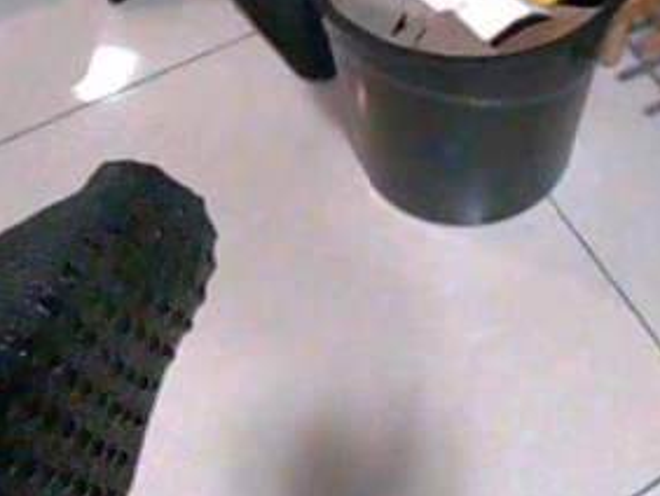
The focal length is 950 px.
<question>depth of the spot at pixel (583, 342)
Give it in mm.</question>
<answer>731 mm from the camera.</answer>
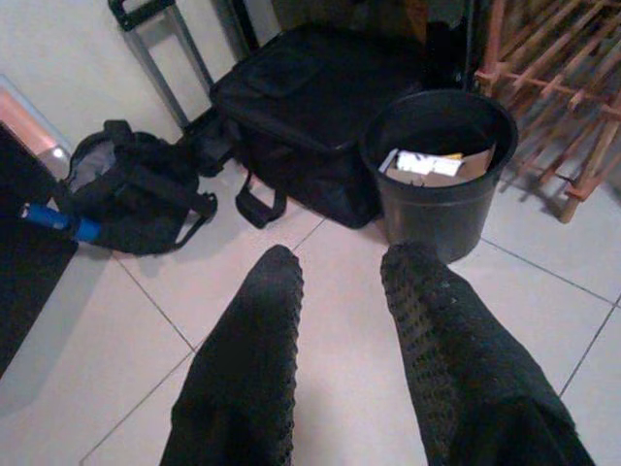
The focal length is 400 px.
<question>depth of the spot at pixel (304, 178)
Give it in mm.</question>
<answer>817 mm from the camera.</answer>
